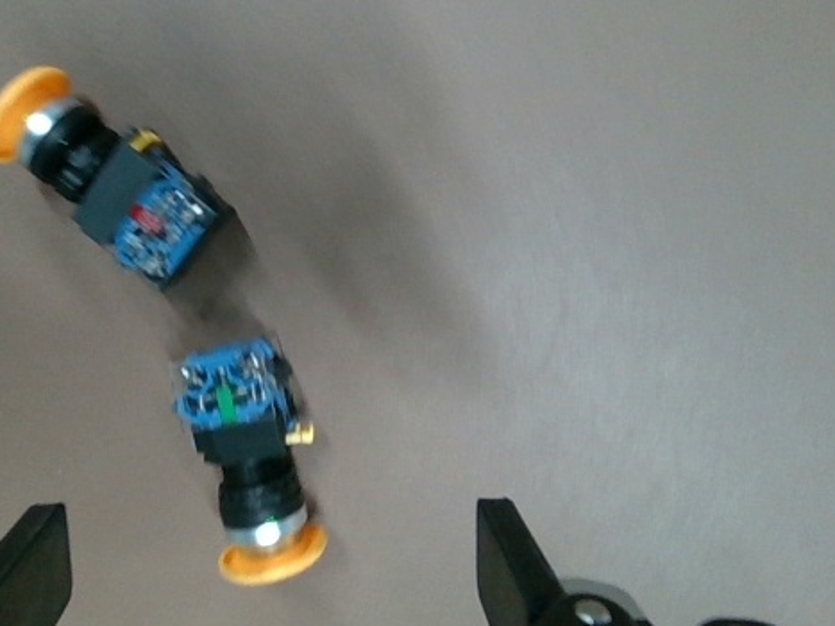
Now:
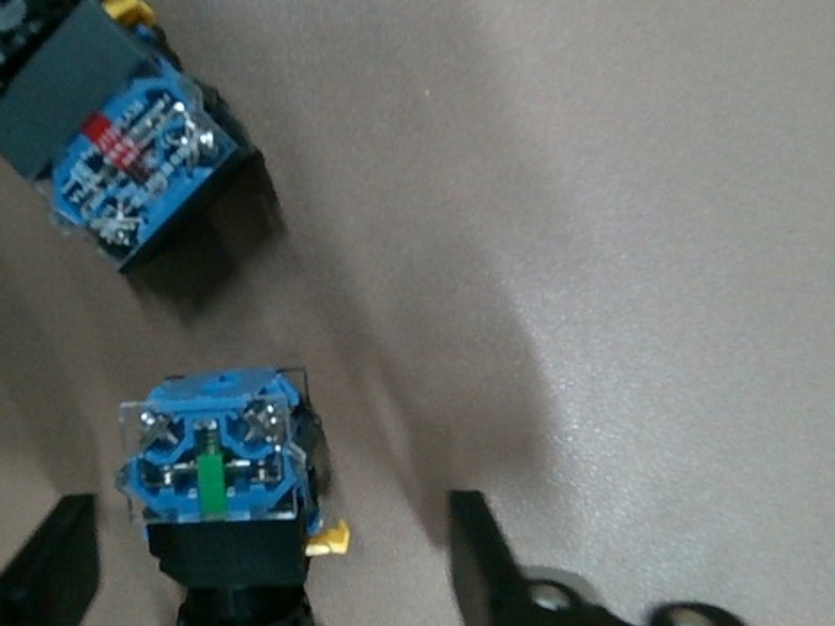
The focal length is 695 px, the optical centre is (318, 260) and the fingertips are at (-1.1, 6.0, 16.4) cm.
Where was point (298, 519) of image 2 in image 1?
[278, 420]
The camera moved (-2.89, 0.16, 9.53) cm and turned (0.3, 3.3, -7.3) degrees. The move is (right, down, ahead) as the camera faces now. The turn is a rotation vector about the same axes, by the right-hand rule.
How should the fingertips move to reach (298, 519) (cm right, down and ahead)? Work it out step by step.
Match in image 1: (278, 420)
Lens distortion: small
Corrected for the turn = (278, 420) rotated by (-0.3, -3.3, 7.3) degrees = (217, 416)
Shift in y = 416 - 519 = -103 px
Pixels from centre = 416 - 260 = 156 px
Depth = (focal length × move down - pixels from centre × move ahead) / shift = (695 × 0.16 - 156 × 9.53) / (-103) = (111.2 - 1486.68) / (-103) = -1375.48 / (-103) = 13.4 cm
Right of the camera = (x - centre x) × depth / focal length = (298 - 318) × 13.4 / 695 = -0.4 cm
Down from the camera = (y - centre y) × depth / focal length = (519 - 260) × 13.4 / 695 = 5.0 cm
Offset = (right, down, depth) - fingertips = (-0.4, 5.0, 13.4) - (-1.1, 6.0, 16.4) = (0.7, -1.0, -3.0) cm
Between the fingers? maybe
